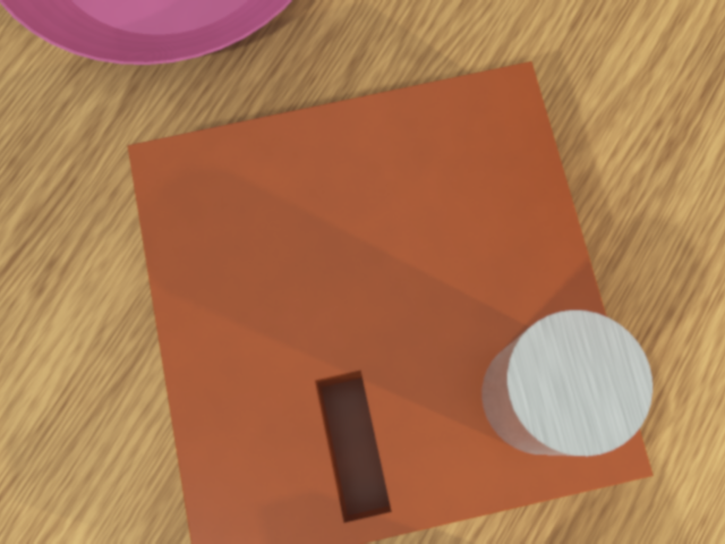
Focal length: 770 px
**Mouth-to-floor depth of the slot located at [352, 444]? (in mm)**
36

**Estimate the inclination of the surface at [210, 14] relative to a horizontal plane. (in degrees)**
0

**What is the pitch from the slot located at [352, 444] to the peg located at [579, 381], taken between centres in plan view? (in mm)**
75

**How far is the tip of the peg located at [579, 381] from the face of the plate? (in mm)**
63

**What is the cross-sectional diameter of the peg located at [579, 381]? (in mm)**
45

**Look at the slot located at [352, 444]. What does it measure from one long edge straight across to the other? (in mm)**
19

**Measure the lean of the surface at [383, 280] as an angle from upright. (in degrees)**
90

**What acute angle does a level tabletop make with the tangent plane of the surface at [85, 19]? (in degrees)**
36

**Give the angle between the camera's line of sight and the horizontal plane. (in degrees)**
77

